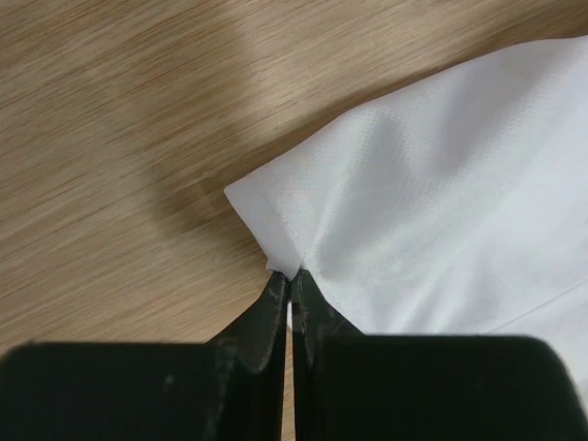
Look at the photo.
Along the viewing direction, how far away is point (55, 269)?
136 mm
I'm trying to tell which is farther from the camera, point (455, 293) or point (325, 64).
point (455, 293)
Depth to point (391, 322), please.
178 mm
